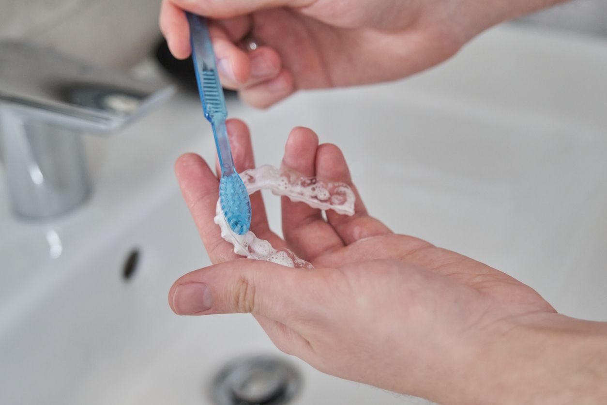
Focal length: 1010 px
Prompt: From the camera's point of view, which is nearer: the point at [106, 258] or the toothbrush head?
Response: That would be the toothbrush head.

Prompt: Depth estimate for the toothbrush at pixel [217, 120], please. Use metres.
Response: I'd say 0.448 m.

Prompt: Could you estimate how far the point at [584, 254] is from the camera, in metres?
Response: It's roughly 0.543 m from the lens.

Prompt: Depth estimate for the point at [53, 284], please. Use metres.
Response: 0.487 m, roughly.

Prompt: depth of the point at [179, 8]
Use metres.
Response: About 0.493 m from the camera.

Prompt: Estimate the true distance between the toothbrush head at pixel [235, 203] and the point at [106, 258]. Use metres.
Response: Around 0.116 m.

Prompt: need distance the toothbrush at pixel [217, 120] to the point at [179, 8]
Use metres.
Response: Just about 0.077 m.

